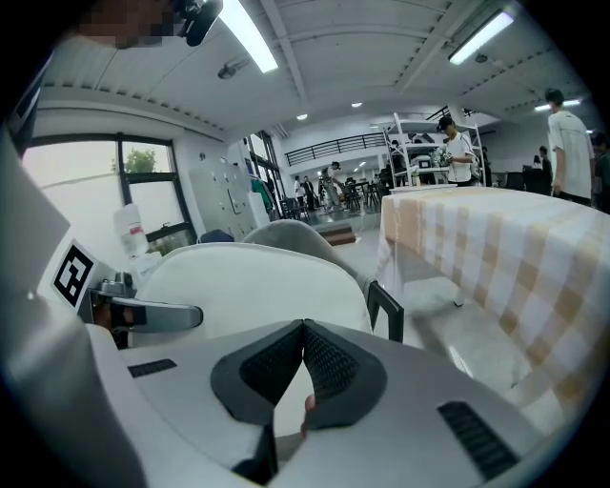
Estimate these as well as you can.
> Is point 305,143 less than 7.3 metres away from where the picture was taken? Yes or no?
Yes.
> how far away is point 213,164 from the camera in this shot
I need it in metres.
Approximately 1.689 metres.
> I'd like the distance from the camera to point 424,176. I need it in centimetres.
Somewhere near 191.8 centimetres.
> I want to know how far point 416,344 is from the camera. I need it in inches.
The camera is 23.7 inches from point 416,344.
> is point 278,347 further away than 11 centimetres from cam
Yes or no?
No.
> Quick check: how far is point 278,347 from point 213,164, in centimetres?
Straight line: 242.7 centimetres.
